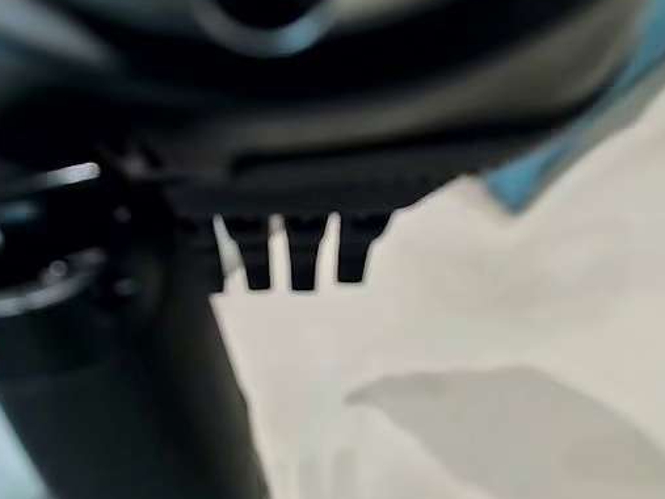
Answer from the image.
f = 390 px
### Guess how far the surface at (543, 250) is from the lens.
29.2 centimeters

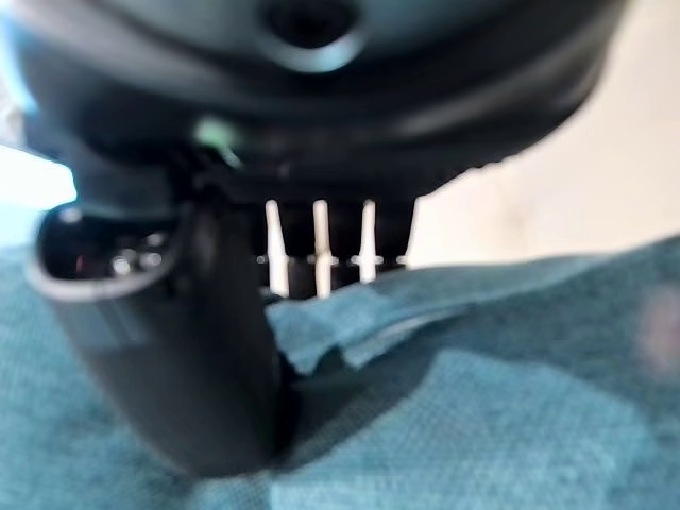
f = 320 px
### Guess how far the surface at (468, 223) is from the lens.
44.8 centimeters

